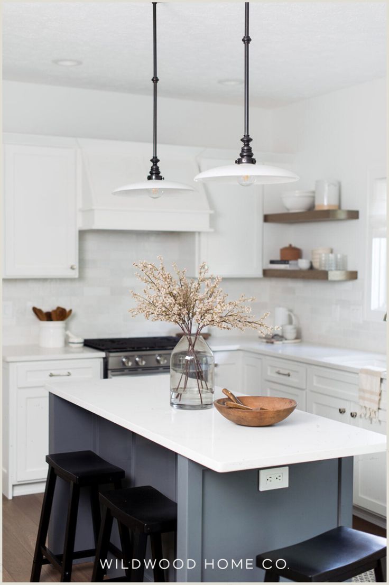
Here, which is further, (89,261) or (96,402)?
(89,261)

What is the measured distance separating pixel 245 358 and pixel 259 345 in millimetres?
152

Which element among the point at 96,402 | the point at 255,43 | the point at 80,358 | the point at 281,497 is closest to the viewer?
the point at 281,497

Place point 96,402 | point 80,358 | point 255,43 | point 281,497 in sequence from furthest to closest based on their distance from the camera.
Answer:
1. point 80,358
2. point 255,43
3. point 96,402
4. point 281,497

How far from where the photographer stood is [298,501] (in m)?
2.83

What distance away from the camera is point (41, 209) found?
209 inches

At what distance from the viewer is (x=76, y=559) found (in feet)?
12.5

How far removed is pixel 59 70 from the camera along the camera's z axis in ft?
16.8

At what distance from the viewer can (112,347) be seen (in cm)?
529

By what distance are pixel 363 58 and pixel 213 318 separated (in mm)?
2517

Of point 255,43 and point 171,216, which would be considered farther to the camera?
point 171,216

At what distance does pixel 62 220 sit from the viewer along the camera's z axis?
17.7 feet

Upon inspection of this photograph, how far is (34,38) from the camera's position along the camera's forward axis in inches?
171

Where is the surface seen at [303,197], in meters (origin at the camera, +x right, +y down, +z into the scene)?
(0.88, -0.76, 5.81)

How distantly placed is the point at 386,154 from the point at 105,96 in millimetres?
2285

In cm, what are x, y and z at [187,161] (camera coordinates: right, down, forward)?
(-5, -106, 581)

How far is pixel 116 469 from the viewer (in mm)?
3363

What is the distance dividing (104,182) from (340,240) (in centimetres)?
189

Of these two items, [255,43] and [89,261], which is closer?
[255,43]

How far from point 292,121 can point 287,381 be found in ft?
7.74

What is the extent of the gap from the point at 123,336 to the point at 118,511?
128 inches

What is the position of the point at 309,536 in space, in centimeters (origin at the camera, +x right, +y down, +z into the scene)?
(46, 96, 285)

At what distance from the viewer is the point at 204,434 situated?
275cm
